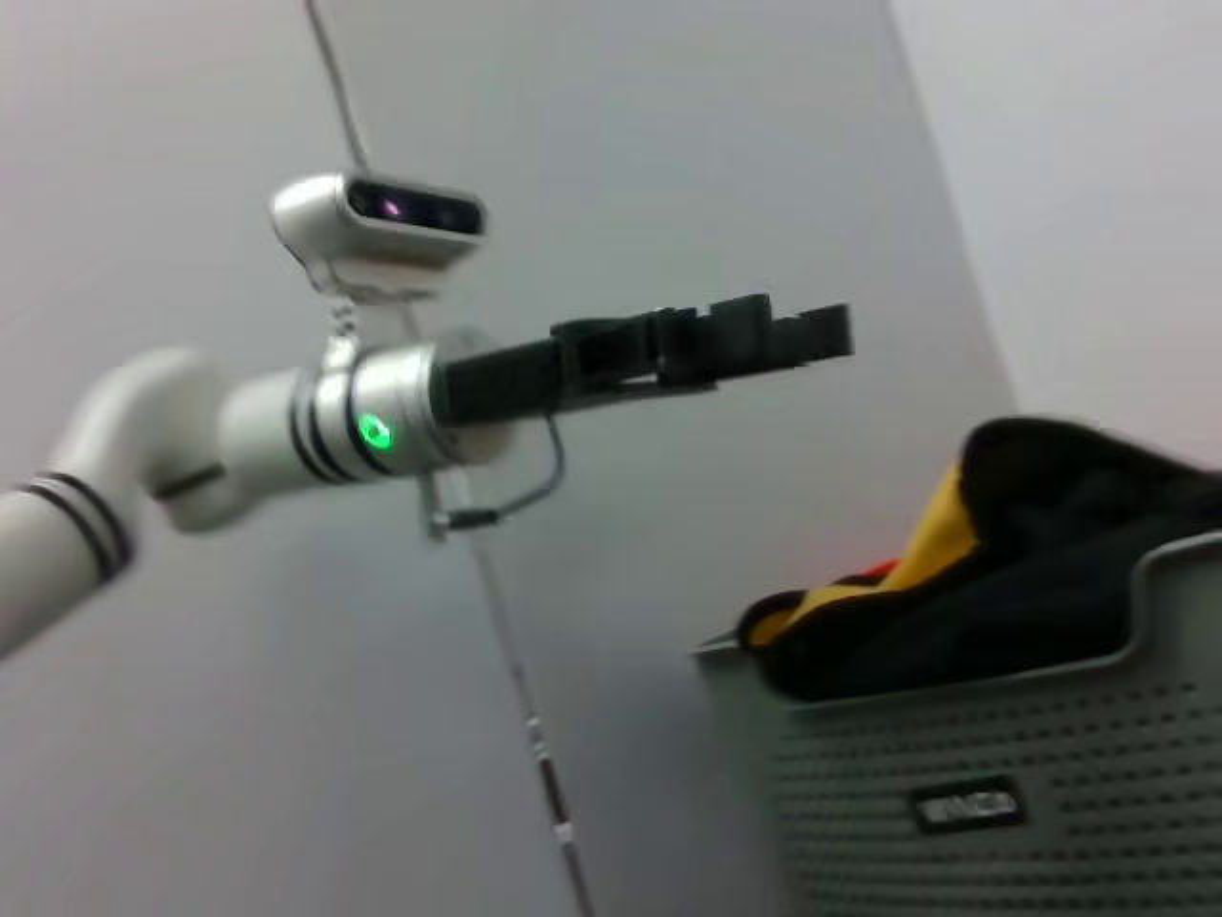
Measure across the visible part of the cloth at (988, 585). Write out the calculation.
Physical size ≈ 17.4 cm
Endpoints: (848, 697), (1157, 453)
Apparent size = √((1157 − 848)² + (697 − 453)²) = 394 px
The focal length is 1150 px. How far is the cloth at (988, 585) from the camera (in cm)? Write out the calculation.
Depth = focal length × physical size / apparent size = 1150 × 17.4 / 394 = 50.8 cm
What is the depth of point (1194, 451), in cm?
69.3
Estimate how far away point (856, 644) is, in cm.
52.1
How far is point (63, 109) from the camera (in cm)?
67.7
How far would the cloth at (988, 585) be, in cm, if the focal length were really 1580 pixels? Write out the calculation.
Depth = focal length × physical size / apparent size = 1580 × 17.4 / 394 = 69.8 cm
